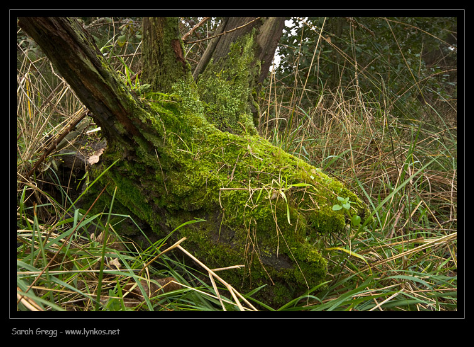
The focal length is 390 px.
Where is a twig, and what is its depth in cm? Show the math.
Location: (222, 33)
Edges: (185, 43), (260, 17)
Span in pixels = √((260 − 185)² + (43 − 17)²) = 79 px
Physical span ≈ 23.3 cm
Depth = focal length × physical span / span in pixels = 390 × 23.3 / 79 = 115.0 cm
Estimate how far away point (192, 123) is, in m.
1.02
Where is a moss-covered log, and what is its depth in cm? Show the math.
Location: (206, 162)
Edges: (25, 18), (324, 273)
Span in pixels = √((324 − 25)² + (273 − 18)²) = 393 px
Physical span ≈ 92.7 cm
Depth = focal length × physical span / span in pixels = 390 × 92.7 / 393 = 92.0 cm
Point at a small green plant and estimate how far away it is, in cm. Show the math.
Location: (347, 208)
Edges: (337, 196), (358, 225)
Span in pixels = √((358 − 337)² + (225 − 196)²) = 36 px
Physical span ≈ 7.8 cm
Depth = focal length × physical span / span in pixels = 390 × 7.8 / 36 = 84.5 cm
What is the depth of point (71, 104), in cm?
156.4
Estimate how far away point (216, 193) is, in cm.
89.2
